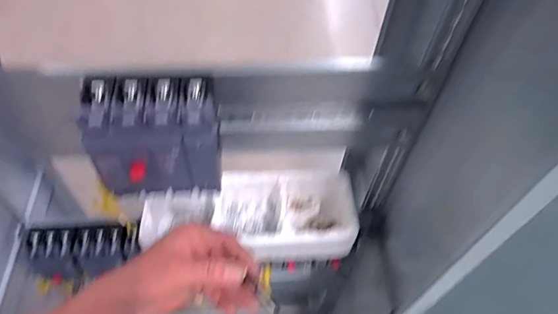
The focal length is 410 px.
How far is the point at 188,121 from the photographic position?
448mm

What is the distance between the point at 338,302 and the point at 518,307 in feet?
1.483

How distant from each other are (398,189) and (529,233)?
1.464 ft

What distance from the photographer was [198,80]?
453 mm

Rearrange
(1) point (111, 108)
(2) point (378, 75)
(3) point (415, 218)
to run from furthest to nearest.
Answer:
(3) point (415, 218)
(2) point (378, 75)
(1) point (111, 108)

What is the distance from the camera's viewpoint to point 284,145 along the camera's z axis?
1.936 feet

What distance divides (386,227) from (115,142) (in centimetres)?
53.9

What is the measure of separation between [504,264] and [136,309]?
962 millimetres

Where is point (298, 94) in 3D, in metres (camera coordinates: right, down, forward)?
(0.025, -0.080, 0.514)

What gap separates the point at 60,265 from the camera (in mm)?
694

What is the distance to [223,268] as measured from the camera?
0.383m

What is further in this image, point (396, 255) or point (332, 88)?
point (396, 255)

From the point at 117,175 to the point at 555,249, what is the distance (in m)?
0.928

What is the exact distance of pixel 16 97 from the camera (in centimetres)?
52.4

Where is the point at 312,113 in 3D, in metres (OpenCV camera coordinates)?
(0.045, -0.058, 0.536)

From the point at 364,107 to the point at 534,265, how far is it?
0.710 m

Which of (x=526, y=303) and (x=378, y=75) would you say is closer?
(x=378, y=75)

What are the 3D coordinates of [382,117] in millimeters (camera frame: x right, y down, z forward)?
(142, -54, 555)

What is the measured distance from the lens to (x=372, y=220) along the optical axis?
0.816m

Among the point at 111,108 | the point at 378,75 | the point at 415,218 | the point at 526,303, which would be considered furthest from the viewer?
the point at 526,303

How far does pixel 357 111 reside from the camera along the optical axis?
538 millimetres

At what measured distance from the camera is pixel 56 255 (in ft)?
2.258
